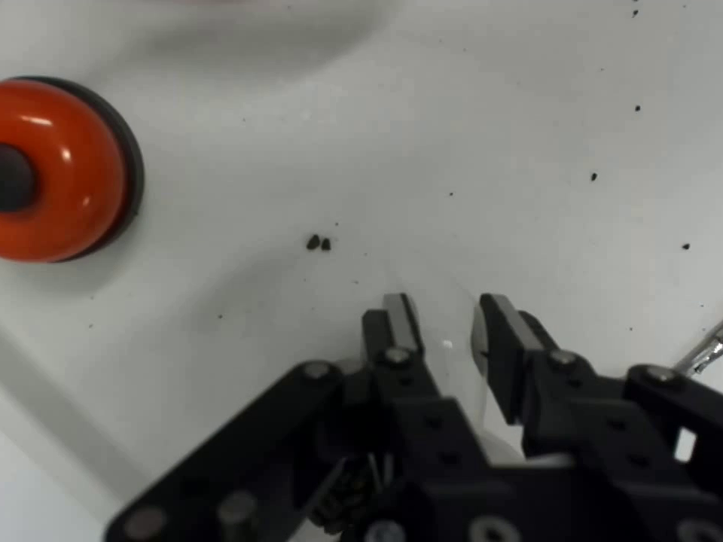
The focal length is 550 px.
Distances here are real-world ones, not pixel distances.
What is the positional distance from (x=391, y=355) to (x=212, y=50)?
15.7cm

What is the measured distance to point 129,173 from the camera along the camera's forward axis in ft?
0.702

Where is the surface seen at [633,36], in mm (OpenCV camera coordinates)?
(116, -101, 242)

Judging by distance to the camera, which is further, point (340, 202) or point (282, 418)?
point (340, 202)

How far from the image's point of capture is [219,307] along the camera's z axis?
0.794 feet

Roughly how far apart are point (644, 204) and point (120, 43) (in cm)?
23.7

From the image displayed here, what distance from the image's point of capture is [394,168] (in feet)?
0.787

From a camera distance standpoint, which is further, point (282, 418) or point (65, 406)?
point (65, 406)

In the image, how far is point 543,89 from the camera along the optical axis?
0.242 meters

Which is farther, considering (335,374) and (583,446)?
(335,374)

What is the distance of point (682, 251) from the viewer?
0.267 meters

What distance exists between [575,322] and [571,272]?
0.081 ft

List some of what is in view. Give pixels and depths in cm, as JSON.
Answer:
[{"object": "orange timer", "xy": [29, 169], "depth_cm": 17.8}]

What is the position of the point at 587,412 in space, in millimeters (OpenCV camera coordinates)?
(41, 26, 103)

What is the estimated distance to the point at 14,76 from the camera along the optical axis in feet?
0.693

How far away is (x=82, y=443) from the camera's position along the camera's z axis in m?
0.235

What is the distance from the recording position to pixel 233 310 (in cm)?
24.3

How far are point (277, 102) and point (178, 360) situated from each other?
0.397ft
